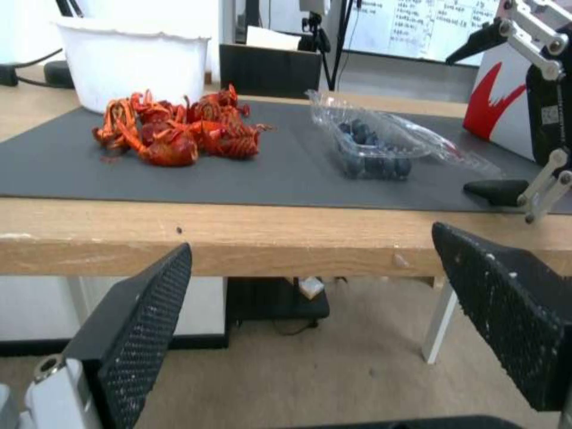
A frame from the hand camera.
(1) Camera-to-pixel (310, 378) range?
Solution: I'd say 106 centimeters.
(2) Tell me how far into the scene pixel (248, 158) sits, measured from the camera.
Solution: Around 34 centimeters.
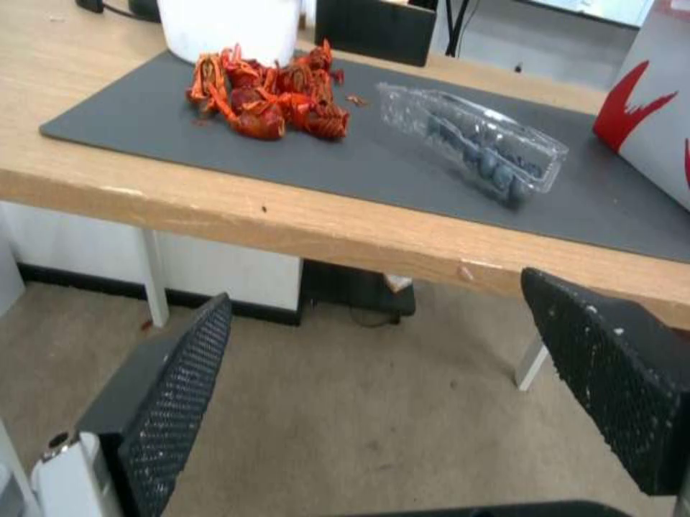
(3) Camera-to-pixel (39, 246) range?
Solution: I'd say 115 centimeters.
(4) Tell me how far into the scene pixel (49, 339) sits, measured from the camera.
Solution: Around 109 centimeters.
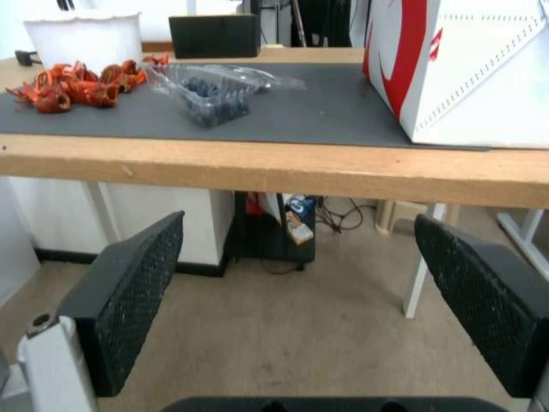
(5) Camera-to-pixel (179, 180) range?
Solution: I'd say 30 centimeters.
(6) Tell me how far into the scene pixel (241, 309) sits, measured from the camera.
Solution: Around 116 centimeters.
